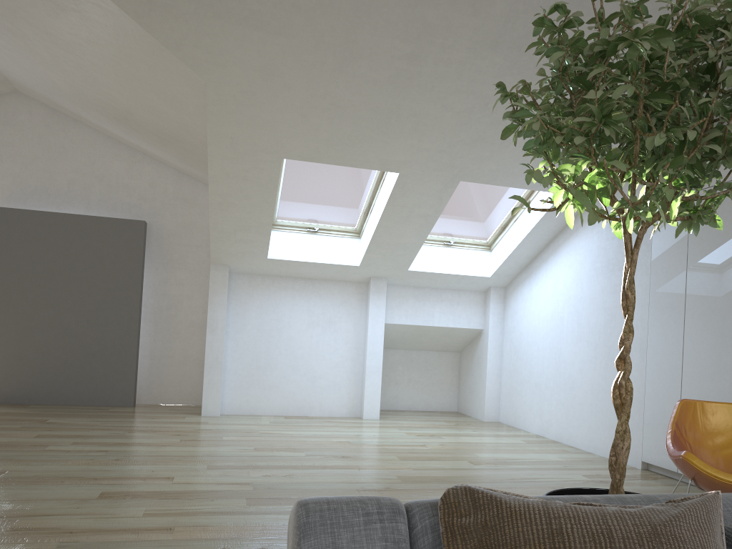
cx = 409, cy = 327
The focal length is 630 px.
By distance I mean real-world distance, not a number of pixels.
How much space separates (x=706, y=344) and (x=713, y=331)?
0.38ft

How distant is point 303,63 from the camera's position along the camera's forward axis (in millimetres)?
4484

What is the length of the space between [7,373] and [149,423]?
7.22ft

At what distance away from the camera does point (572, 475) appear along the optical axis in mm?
4919

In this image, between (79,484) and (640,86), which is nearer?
(640,86)

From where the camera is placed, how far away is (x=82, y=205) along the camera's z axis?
305 inches

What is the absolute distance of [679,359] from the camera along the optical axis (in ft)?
16.3

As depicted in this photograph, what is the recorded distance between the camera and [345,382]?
25.4 ft

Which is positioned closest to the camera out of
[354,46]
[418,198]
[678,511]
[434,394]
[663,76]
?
[678,511]

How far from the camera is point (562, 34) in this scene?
1.78 meters

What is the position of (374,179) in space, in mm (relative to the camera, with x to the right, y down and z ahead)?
(-363, -1507, 6458)

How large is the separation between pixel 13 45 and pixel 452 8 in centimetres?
426

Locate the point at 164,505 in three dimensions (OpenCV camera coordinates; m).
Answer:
(-1.35, 0.98, 3.48)

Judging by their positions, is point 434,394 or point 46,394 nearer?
point 46,394

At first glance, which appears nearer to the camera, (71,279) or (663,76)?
(663,76)

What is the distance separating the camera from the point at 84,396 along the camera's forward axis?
7.45m

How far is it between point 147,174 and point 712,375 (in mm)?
6804

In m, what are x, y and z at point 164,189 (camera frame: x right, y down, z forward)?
(-3.09, -1.73, 7.99)

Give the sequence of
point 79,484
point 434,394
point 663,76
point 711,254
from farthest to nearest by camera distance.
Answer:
1. point 434,394
2. point 711,254
3. point 79,484
4. point 663,76

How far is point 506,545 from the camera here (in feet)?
3.48

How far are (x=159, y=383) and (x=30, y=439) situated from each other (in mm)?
2773

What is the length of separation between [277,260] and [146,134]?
6.36 feet

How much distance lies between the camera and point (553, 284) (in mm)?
6949
